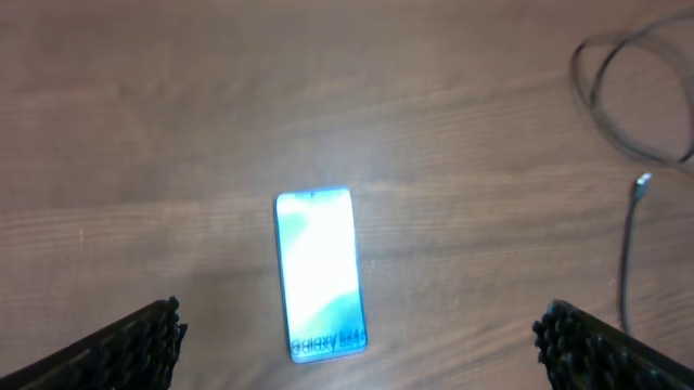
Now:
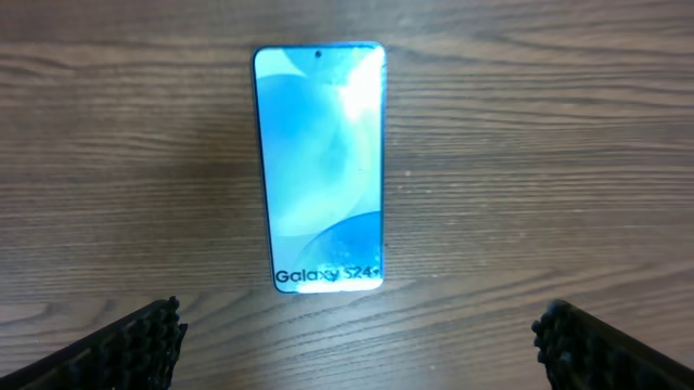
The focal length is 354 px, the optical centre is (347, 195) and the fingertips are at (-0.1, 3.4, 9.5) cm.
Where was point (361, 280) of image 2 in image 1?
[353, 341]
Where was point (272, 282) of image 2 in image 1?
[287, 353]
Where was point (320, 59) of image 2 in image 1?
[313, 197]
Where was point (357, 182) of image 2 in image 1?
[342, 272]
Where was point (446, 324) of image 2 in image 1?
[421, 380]
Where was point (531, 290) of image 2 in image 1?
[477, 342]
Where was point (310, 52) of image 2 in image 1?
[308, 193]
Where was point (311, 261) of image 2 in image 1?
[316, 331]
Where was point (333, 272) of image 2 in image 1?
[332, 337]
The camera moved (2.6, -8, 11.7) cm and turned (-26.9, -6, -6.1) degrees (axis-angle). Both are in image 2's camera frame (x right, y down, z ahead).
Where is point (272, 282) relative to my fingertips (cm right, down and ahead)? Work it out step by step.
In image 1: (287, 353)
Lens distortion: small
Corrected for the turn = (287, 353) rotated by (26.9, 6, 6.1) degrees = (322, 172)
Disparity in y = 172 - 282 = -110 px
Pixels from centre = 172 - 195 = -23 px
Depth = (focal length * move down - pixels from centre * move ahead) / disparity = (354 * (-8) - (-23) * 11.7) / (-110) = (-2832 - (-269.1)) / (-110) = -2562.9 / (-110) = 23.3 cm
Right of the camera = (x - centre x) * depth / focal length = (272 - 347) * 23.3 / 354 = -4.9 cm
Down from the camera = (y - centre y) * depth / focal length = (282 - 195) * 23.3 / 354 = 5.7 cm
Offset = (right, down, depth) - fingertips = (-4.9, 5.7, 23.3) - (-0.1, 3.4, 9.5) = (-4.8, 2.3, 13.8) cm
Between the fingers? no
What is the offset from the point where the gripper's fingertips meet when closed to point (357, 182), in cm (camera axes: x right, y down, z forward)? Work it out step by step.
In image 1: (342, 272)
Lens distortion: small
Corrected for the turn = (342, 272) rotated by (26.9, 6, 6.1) degrees = (381, 104)
Disparity in y = 104 - 182 = -78 px
Pixels from centre = 104 - 195 = -91 px
Depth = (focal length * move down - pixels from centre * move ahead) / disparity = (354 * (-8) - (-91) * 11.7) / (-78) = (-2832 - (-1064.7)) / (-78) = -1767.3 / (-78) = 22.7 cm
Right of the camera = (x - centre x) * depth / focal length = (357 - 347) * 22.7 / 354 = 0.6 cm
Down from the camera = (y - centre y) * depth / focal length = (182 - 195) * 22.7 / 354 = -0.8 cm
Offset = (right, down, depth) - fingertips = (0.6, -0.8, 22.7) - (-0.1, 3.4, 9.5) = (0.7, -4.2, 13.2) cm
Between the fingers? no
